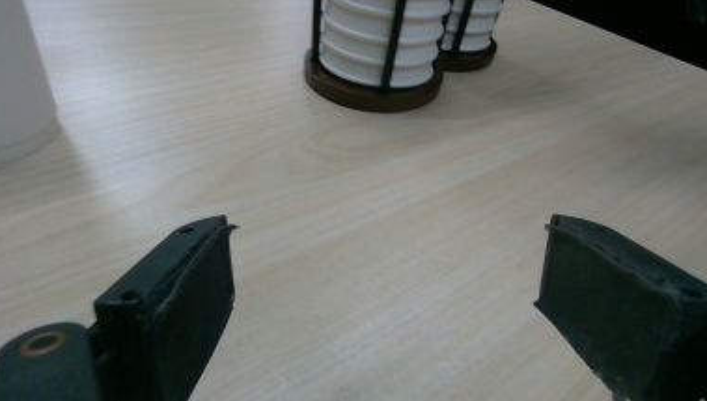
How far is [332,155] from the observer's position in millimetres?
242

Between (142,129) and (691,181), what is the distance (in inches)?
13.74

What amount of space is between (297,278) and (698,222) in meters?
0.233

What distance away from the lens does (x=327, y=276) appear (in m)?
0.177

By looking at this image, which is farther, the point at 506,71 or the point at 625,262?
the point at 506,71

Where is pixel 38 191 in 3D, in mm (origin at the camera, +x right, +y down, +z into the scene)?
(-153, -5, 197)

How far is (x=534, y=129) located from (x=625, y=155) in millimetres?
63

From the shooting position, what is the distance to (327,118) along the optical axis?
27.1 centimetres

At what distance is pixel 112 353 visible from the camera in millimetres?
63

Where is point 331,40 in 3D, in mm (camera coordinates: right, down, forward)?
(-15, -108, 275)

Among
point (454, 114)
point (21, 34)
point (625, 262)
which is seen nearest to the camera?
point (625, 262)

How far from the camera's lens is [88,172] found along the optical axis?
210 millimetres

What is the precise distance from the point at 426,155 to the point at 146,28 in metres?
0.270

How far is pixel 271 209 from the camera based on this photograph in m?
0.204

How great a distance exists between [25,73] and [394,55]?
19.9 centimetres

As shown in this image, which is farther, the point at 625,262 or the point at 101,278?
the point at 101,278

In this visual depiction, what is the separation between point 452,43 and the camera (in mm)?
336

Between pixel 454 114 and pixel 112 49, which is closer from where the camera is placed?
pixel 454 114

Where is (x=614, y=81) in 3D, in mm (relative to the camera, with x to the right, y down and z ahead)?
(238, -109, 366)

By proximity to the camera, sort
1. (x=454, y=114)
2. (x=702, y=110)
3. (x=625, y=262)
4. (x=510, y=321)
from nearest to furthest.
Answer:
1. (x=625, y=262)
2. (x=510, y=321)
3. (x=454, y=114)
4. (x=702, y=110)

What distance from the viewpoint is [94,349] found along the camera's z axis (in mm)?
63

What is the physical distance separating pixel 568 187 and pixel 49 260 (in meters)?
0.270

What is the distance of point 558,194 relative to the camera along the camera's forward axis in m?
0.237
